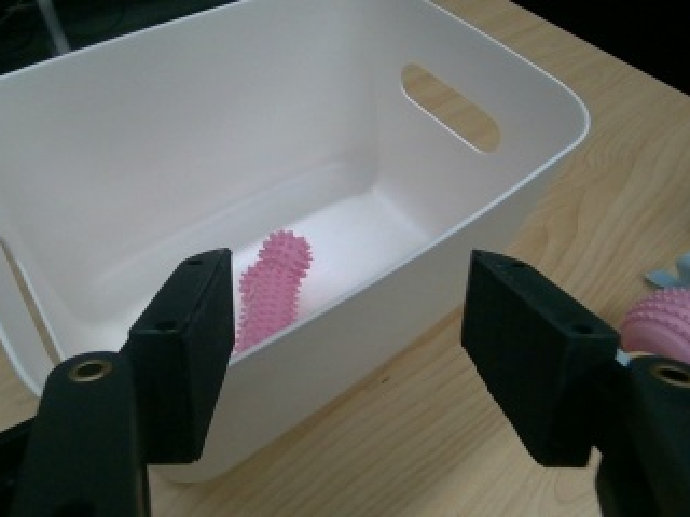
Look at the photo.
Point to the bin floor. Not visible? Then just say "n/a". (x=339, y=255)
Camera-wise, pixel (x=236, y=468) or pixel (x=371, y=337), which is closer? pixel (x=371, y=337)
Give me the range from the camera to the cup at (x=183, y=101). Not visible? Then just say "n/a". n/a
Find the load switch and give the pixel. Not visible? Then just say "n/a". n/a
